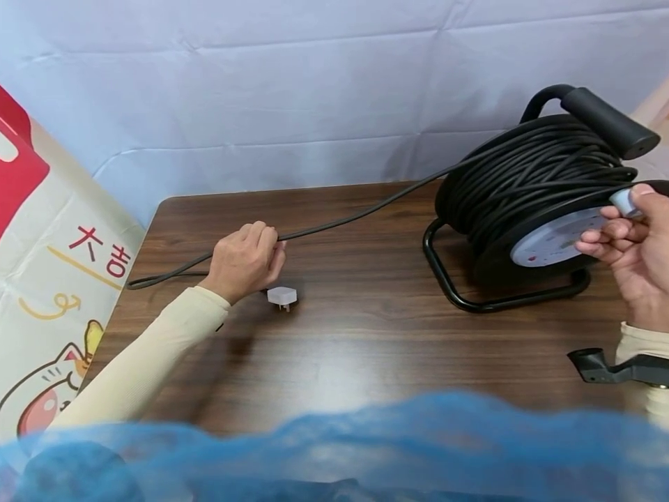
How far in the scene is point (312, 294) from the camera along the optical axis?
0.61 m

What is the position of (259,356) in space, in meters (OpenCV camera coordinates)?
(-0.126, 0.196, 0.548)

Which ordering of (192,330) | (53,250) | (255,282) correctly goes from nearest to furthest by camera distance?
(192,330) < (255,282) < (53,250)

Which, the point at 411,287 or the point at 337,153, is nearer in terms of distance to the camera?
the point at 411,287

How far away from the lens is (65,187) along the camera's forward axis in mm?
553

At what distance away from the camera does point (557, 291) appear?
1.900ft

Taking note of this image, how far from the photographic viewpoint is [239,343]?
0.56 metres

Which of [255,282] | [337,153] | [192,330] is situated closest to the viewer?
[192,330]

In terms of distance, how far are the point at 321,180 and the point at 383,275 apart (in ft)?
0.95

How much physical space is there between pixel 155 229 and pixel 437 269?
62.9cm

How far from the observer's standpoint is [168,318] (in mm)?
406

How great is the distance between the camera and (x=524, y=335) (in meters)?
0.54

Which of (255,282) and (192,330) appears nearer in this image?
(192,330)

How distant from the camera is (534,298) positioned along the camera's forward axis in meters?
0.57

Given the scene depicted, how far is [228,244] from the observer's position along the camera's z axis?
1.452 ft

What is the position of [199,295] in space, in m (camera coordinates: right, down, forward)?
(-0.184, 0.066, 0.437)

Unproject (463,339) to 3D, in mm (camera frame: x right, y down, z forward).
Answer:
(198, 153, 537)

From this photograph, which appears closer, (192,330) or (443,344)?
(192,330)

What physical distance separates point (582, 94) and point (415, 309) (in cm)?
37.9

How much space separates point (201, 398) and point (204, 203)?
486 mm

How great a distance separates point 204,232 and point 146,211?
183mm

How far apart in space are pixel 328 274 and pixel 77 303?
458 mm

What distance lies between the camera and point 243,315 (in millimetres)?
594
